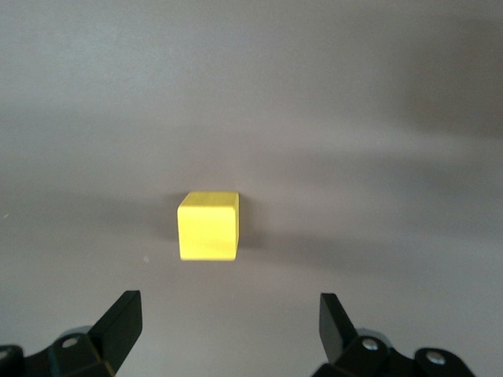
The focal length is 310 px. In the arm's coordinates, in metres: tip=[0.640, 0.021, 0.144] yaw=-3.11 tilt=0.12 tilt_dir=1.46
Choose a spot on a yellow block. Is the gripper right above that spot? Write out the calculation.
Yellow block: pixel (208, 214)
Spot straight below the gripper: (243, 214)
Error right in the image ~ -0.027 m
Error up in the image ~ 0.017 m
Image right, in the arm's axes = (cos(yaw), sin(yaw)) = (cos(-3.11), sin(-3.11)) = (-1.000, -0.032)
Image up, in the arm's axes = (-sin(yaw), cos(yaw)) = (0.032, -1.000)
Move = error right * image right + error up * image up = -0.027 * (-1.000, -0.032) + 0.017 * (0.032, -1.000) = (0.028, -0.016) m
Goal = tip + move = (0.640, 0.021) + (0.028, -0.016) = (0.668, 0.005) m
Distance to move = sqrt(0.028**2 + (-0.016)**2) = 0.032 m
Lined up (within 0.02 m)? 0.032 >= 0.02, so no
